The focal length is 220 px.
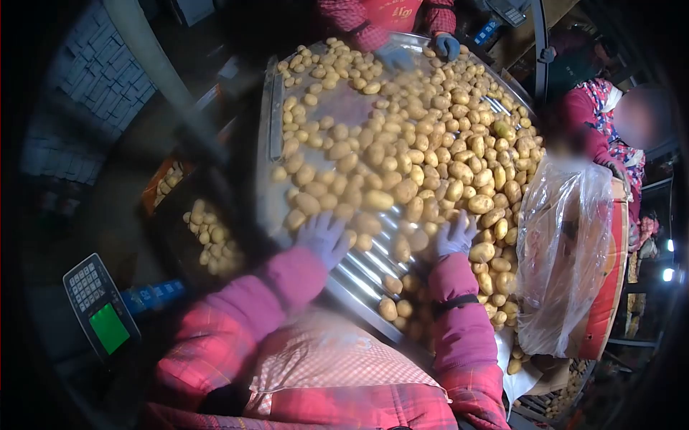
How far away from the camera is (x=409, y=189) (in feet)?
1.599

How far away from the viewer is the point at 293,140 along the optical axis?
495 mm

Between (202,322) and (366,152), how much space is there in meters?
0.480

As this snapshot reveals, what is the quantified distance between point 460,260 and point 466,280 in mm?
43

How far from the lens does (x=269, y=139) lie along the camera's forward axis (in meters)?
0.479

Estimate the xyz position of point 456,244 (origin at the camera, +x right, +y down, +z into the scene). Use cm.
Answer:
(21.8, 6.3, 42.3)

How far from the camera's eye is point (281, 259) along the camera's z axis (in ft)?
1.177

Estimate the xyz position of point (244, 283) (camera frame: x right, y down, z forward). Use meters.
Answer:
(-0.172, 0.112, 0.311)

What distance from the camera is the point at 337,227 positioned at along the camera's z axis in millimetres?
437

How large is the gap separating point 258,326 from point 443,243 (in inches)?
14.97

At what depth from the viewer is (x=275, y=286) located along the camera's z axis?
1.107 ft

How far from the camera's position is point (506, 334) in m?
0.444

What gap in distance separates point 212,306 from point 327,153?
409mm

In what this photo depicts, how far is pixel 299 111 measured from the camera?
0.513 meters

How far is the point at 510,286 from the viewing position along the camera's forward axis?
37.6cm

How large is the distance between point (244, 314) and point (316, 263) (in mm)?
163

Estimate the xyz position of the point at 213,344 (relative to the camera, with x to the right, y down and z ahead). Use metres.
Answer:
(-0.148, 0.140, 0.170)
